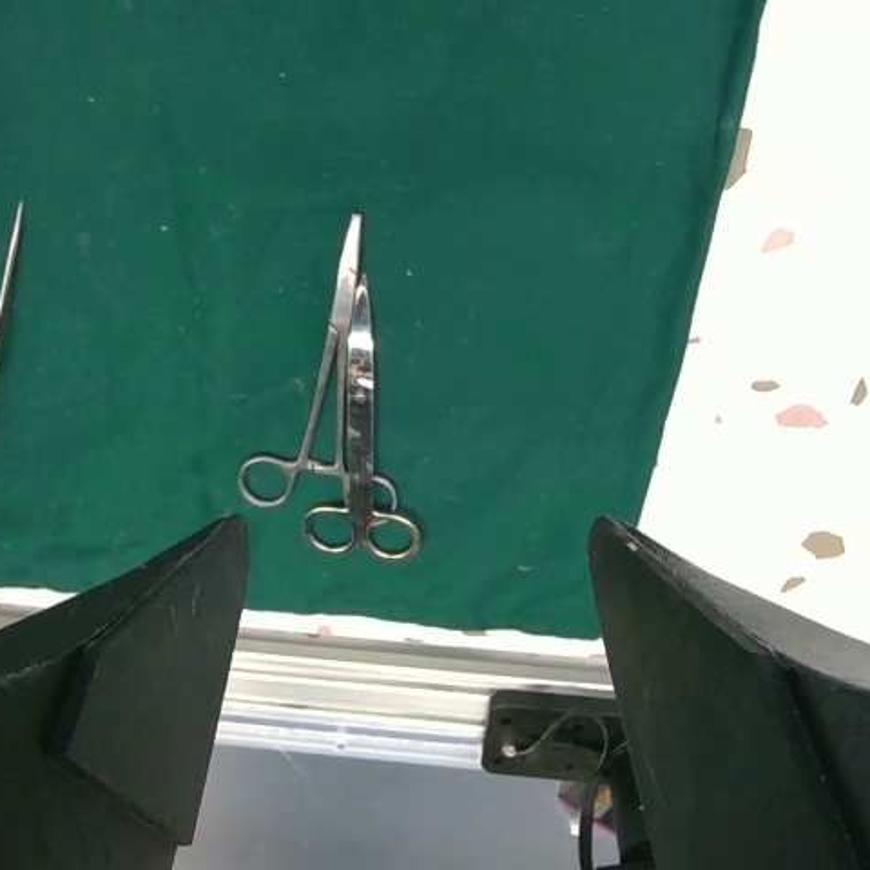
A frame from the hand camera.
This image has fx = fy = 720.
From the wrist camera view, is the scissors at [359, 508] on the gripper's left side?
Yes.
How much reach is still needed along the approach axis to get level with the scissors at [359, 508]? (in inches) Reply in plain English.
Around 4.0 in forward.
